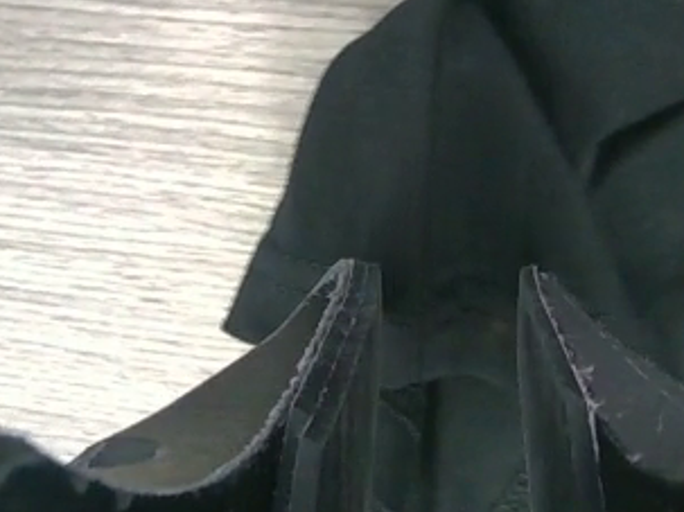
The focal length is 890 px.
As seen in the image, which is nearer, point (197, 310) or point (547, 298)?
point (547, 298)

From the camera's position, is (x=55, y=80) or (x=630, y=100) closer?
(x=630, y=100)

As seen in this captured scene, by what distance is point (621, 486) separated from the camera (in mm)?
61

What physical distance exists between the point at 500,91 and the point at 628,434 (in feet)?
0.286

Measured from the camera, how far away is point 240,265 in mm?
186

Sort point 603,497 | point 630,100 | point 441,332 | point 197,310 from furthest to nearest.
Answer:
point 197,310 → point 441,332 → point 630,100 → point 603,497

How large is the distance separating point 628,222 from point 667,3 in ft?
0.132

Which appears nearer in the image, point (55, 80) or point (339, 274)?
point (339, 274)

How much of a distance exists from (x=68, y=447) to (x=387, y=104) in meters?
0.111

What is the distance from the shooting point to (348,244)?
16.9 centimetres

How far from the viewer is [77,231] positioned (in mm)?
192

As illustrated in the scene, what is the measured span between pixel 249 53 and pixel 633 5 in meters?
0.072

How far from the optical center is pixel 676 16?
14.3 cm

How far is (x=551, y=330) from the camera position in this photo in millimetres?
110

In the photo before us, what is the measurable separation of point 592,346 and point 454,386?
0.249ft

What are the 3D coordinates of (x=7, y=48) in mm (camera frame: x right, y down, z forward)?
(-65, -41, 182)

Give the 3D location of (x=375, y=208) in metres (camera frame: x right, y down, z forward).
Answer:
(0.007, -0.009, 0.164)

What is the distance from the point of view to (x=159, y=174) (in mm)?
183

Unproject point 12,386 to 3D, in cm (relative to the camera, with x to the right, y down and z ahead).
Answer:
(-7.2, 2.8, 21.0)

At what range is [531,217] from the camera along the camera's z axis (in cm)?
15.8

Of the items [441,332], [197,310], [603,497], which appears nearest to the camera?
[603,497]

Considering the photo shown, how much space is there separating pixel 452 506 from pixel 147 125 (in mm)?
99

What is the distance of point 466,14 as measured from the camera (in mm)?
150
